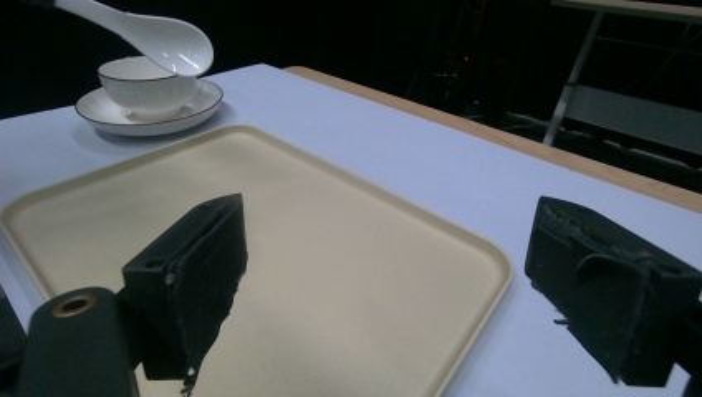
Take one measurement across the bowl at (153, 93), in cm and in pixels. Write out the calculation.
True span ≈ 11.3 cm
Edges: (97, 70), (183, 104)
Apparent span = √((183 − 97)² + (104 − 70)²) = 92 px
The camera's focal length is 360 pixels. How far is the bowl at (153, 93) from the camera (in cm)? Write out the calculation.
Distance = focal length × true span ÷ apparent span = 360 × 11.3 ÷ 92 = 44.2 cm
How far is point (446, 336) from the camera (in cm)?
24.3
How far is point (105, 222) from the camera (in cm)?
31.8
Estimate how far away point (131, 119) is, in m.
0.461
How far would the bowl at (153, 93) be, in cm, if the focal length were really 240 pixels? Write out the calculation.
Distance = focal length × true span ÷ apparent span = 240 × 11.3 ÷ 92 = 29.5 cm
